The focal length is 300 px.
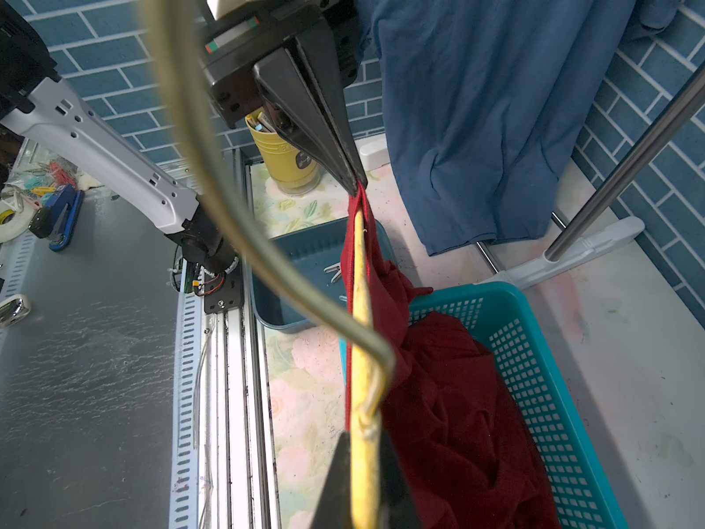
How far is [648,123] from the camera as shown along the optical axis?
495 millimetres

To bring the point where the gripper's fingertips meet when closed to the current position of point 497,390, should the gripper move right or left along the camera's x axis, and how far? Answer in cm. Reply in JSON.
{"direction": "right", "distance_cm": 18.7}

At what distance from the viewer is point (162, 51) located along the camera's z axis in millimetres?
46

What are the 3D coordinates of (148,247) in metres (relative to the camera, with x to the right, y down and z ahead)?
(-0.430, -0.033, 0.636)

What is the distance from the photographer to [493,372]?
1.259 feet

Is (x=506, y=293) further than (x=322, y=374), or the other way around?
(x=322, y=374)

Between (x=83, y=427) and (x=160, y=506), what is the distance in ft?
0.61

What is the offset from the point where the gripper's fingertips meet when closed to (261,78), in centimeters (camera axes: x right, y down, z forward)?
(-4.9, -14.4, 6.5)

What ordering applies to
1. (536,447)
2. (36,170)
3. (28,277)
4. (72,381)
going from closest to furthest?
(536,447) → (72,381) → (28,277) → (36,170)

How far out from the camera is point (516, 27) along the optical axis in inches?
17.25

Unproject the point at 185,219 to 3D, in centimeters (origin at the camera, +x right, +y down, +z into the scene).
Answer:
(-24.9, -6.1, 45.2)

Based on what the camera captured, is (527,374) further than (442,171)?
No

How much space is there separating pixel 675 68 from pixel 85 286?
1.08 m

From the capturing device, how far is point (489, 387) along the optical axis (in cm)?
37.0

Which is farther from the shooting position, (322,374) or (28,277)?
(28,277)

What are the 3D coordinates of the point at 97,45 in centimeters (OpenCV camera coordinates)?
(-44.9, -35.8, 54.3)

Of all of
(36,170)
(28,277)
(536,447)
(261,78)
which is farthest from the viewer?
(36,170)

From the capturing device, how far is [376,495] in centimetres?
6.4

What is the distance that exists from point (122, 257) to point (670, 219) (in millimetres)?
1028

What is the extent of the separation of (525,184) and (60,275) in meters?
0.95

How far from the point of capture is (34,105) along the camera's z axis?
1.010 ft

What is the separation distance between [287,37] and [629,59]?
646 millimetres

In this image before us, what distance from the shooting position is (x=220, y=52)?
162 mm

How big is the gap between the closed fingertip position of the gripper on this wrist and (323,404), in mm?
403

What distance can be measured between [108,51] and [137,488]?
0.68m

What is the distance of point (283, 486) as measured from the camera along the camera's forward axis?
0.42 meters

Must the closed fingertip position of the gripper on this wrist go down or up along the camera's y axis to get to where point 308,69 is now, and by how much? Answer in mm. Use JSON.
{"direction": "up", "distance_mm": 150}
